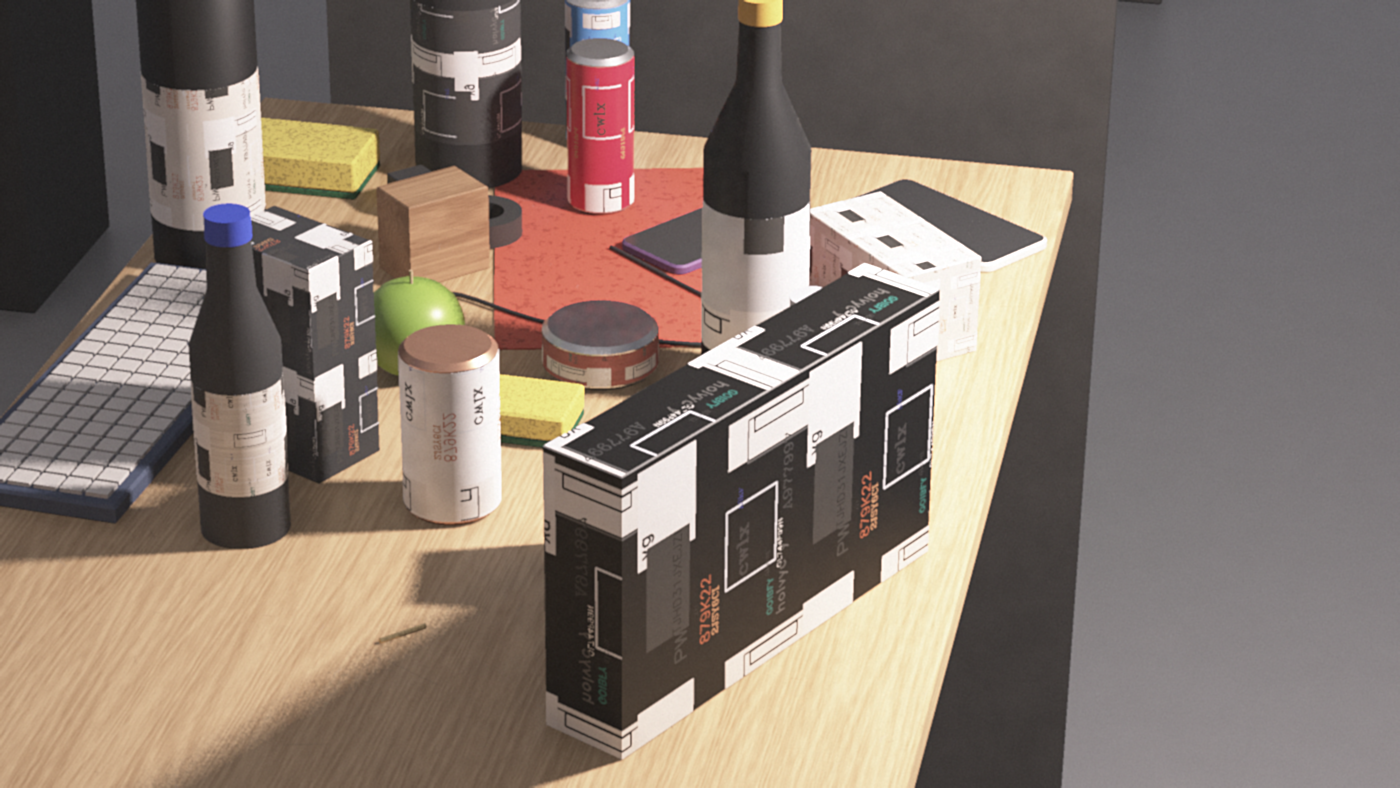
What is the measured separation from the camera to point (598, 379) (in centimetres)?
244.6

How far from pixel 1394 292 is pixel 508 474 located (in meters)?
2.309

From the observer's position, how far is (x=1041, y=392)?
314.9cm

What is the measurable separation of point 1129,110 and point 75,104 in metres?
1.528

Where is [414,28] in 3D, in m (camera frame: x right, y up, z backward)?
(-0.228, 0.292, -2.721)

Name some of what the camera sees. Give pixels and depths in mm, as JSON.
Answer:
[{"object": "can", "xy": [600, 126], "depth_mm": 2679}]

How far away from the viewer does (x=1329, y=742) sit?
3.477m

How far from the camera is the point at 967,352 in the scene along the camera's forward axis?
2.514m

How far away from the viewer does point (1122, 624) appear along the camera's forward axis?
144.72 inches

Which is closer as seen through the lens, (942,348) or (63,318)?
(942,348)

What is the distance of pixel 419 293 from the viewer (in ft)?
8.008

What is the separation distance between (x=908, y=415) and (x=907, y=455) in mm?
30

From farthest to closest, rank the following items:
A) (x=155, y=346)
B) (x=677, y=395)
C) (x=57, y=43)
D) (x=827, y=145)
1. (x=57, y=43)
2. (x=827, y=145)
3. (x=155, y=346)
4. (x=677, y=395)

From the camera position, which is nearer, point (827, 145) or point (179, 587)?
point (179, 587)

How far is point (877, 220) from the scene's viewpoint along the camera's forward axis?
2536 mm

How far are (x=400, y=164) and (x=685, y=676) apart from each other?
85.8 centimetres

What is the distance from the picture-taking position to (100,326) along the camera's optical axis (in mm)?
2503

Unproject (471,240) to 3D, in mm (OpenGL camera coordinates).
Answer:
(-175, 118, -2613)
